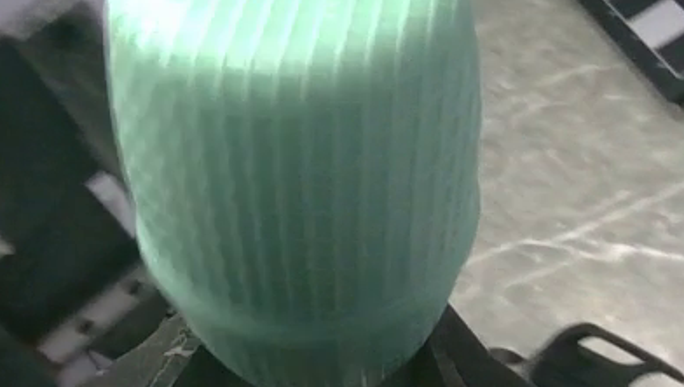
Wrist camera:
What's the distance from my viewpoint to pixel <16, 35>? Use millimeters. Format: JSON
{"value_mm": 202}
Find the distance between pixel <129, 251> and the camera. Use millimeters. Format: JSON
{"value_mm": 250}
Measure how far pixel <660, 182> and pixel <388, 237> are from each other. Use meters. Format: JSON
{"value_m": 0.474}
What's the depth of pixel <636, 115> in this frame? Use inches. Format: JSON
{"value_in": 21.7}
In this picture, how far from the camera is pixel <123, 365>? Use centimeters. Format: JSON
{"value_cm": 10.1}
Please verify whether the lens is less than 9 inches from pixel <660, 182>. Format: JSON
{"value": false}
